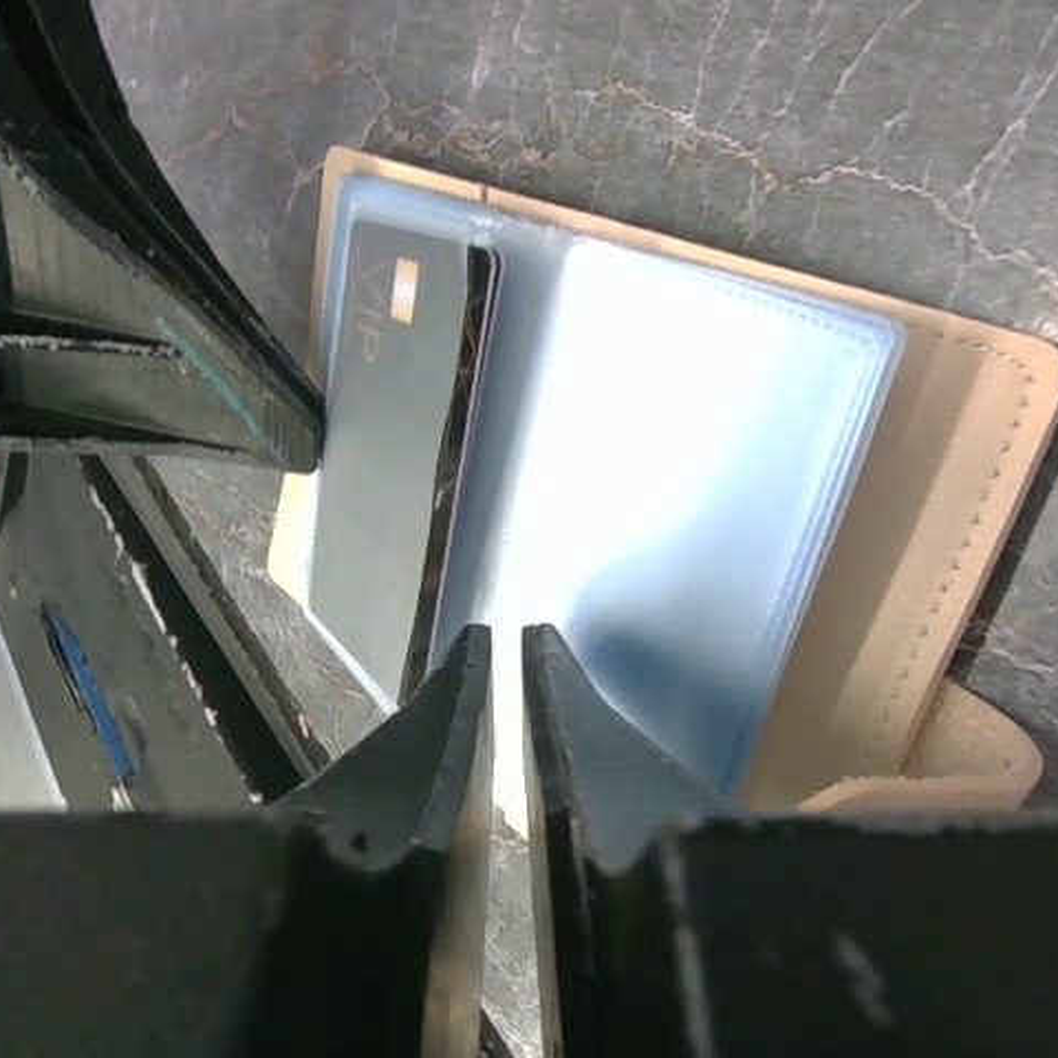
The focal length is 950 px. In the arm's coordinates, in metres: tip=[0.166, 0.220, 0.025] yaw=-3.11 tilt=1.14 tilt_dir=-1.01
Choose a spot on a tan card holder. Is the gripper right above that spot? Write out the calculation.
Tan card holder: at (873, 743)
Spot straight below the gripper: (587, 634)
Offset right in the picture ≈ 0.052 m
Offset up in the picture ≈ -0.011 m
Picture right, in the arm's axes = (cos(yaw), sin(yaw)) = (cos(-3.11), sin(-3.11)) = (-1.000, -0.032)
Picture up, in the arm's axes = (-sin(yaw), cos(yaw)) = (0.032, -1.000)
Move = offset right · picture right + offset up · picture up = 0.052 · (-1.000, -0.032) + (-0.011) · (0.032, -1.000) = (-0.052, 0.009) m
Goal = tip + move = (0.166, 0.220) + (-0.052, 0.009) = (0.114, 0.229) m
Length of the move = √((-0.052)² + 0.009²) = 0.053 m
Lined up (within 0.02 m)? 0.053 ≥ 0.02, so no
